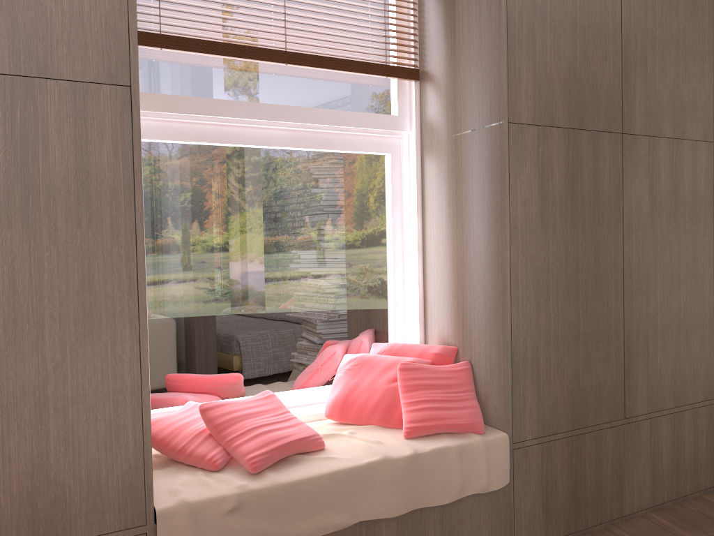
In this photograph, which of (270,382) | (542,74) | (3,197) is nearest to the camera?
(3,197)

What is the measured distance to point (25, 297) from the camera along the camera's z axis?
171 cm

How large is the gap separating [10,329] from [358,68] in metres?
1.83

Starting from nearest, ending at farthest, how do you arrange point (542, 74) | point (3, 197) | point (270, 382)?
point (3, 197)
point (542, 74)
point (270, 382)

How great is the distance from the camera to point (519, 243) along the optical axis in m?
2.55

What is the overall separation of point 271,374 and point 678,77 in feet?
7.93

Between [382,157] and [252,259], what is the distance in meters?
0.84

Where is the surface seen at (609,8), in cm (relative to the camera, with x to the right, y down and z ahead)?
(113, -116, 277)

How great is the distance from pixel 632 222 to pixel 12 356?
255 centimetres

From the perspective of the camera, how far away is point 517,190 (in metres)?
2.54

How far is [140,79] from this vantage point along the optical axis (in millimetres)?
2469

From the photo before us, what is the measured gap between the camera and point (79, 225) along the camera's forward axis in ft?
5.81

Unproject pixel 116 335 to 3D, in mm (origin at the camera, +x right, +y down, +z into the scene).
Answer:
(-709, 199, 1825)

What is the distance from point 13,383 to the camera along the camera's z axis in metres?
1.70

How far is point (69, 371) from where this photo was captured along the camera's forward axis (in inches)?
69.6

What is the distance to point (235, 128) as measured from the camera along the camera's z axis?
8.84 ft

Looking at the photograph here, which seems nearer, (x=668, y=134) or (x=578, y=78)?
(x=578, y=78)

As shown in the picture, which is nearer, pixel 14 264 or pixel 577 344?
pixel 14 264

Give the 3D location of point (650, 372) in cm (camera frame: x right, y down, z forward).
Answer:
(140, 50, 295)

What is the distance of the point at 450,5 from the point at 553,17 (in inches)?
18.1

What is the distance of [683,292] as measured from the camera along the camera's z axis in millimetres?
3058

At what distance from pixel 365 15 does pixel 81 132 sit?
5.40 ft
